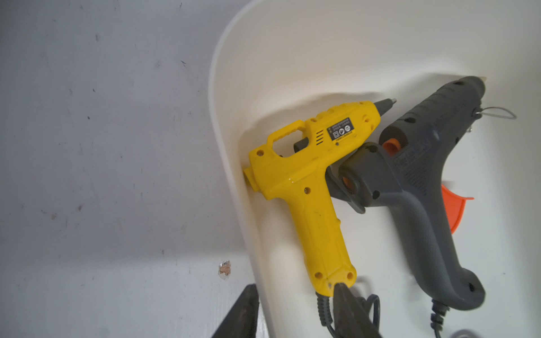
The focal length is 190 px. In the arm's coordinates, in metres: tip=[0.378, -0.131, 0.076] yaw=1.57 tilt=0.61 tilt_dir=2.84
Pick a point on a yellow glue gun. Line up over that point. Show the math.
Yellow glue gun: at (290, 178)
Going straight down, the gripper lands at: (262, 249)
Error right in the image ≈ 0.015 m
Error up in the image ≈ 0.050 m
Image right, in the arm's axes = (cos(yaw), sin(yaw)) = (cos(1.57), sin(1.57)) = (0.001, 1.000)
Image up, in the arm's axes = (-sin(yaw), cos(yaw)) = (-1.000, 0.001)
Move = error right × image right + error up × image up = 0.015 × (0.001, 1.000) + 0.050 × (-1.000, 0.001) = (-0.050, 0.015) m
New position = tip + move = (0.378, -0.131) + (-0.050, 0.015) = (0.328, -0.116) m
Length of the move = √((-0.050)² + 0.015²) = 0.052 m
Lined up before moving (within 0.02 m)? 0.052 ≥ 0.02, so no
